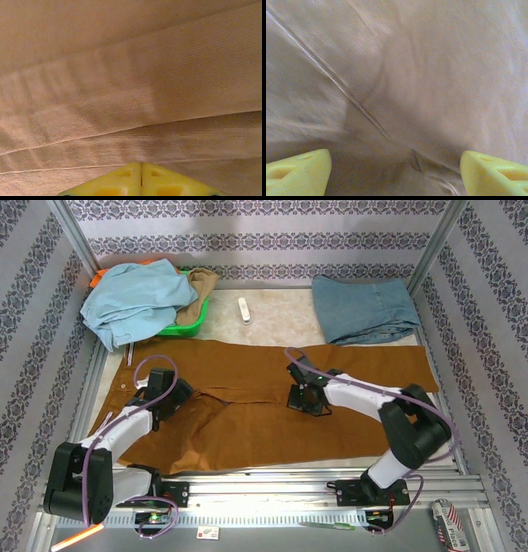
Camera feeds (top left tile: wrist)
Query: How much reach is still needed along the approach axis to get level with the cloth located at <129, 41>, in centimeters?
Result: Something like 2.4 cm.
